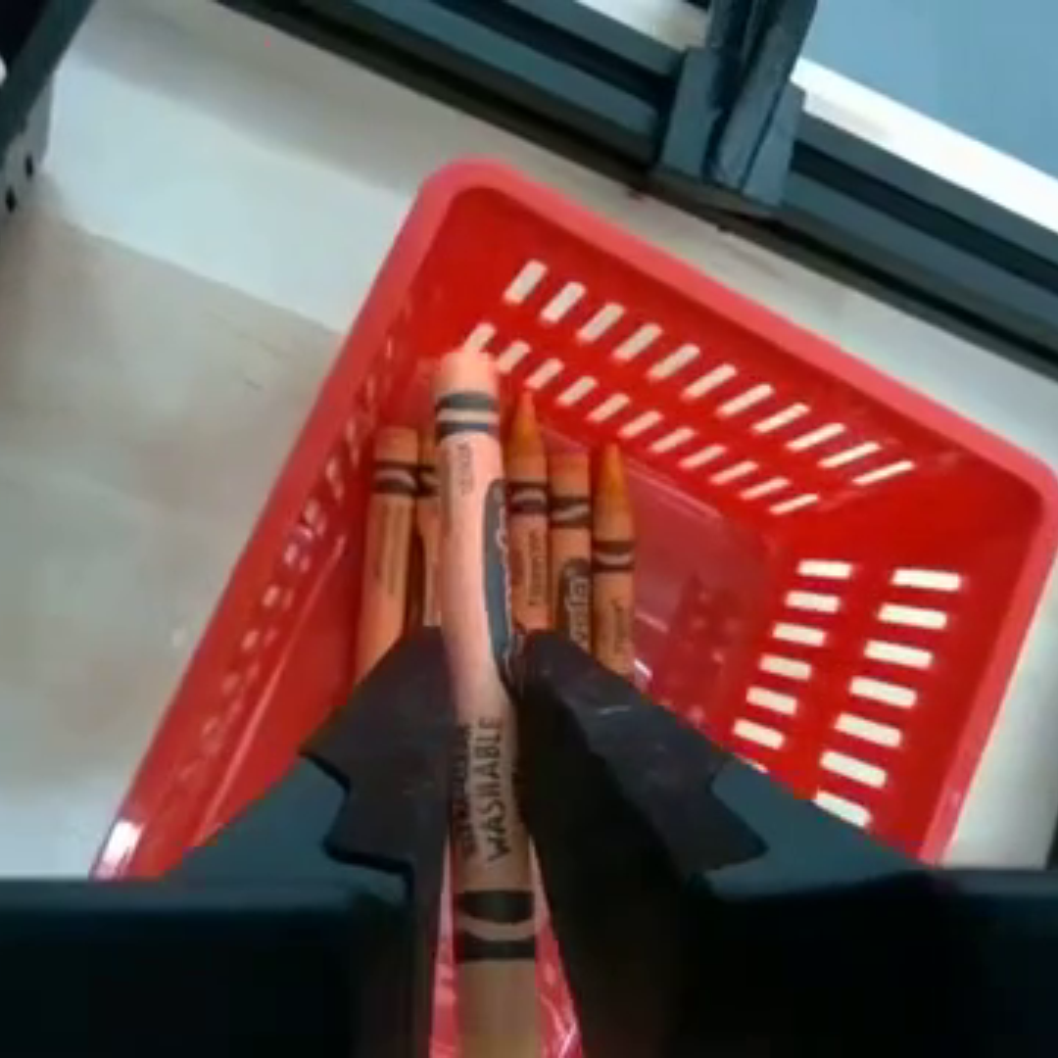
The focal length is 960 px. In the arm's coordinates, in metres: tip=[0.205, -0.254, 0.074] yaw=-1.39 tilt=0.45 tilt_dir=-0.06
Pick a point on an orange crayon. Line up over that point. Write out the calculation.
Orange crayon: at (492, 862)
Going straight down, the gripper lands at: (411, 650)
Error right in the image: about -0.005 m (measured in the arm's xy plane; from this camera angle, the point appears right of the landing spot)
Error up in the image: about -0.014 m
Image right, in the arm's axes = (cos(yaw), sin(yaw)) = (cos(-1.39), sin(-1.39)) = (0.180, -0.984)
Image up, in the arm's axes = (-sin(yaw), cos(yaw)) = (0.984, 0.180)
Move = error right * image right + error up * image up = -0.005 * (0.180, -0.984) + (-0.014) * (0.984, 0.180) = (-0.015, 0.002) m
Goal = tip + move = (0.205, -0.254) + (-0.015, 0.002) = (0.190, -0.252) m
Distance to move = sqrt((-0.015)^2 + 0.002^2) = 0.015 m
Lined up already (within 0.02 m)? 0.015 < 0.02, so yes
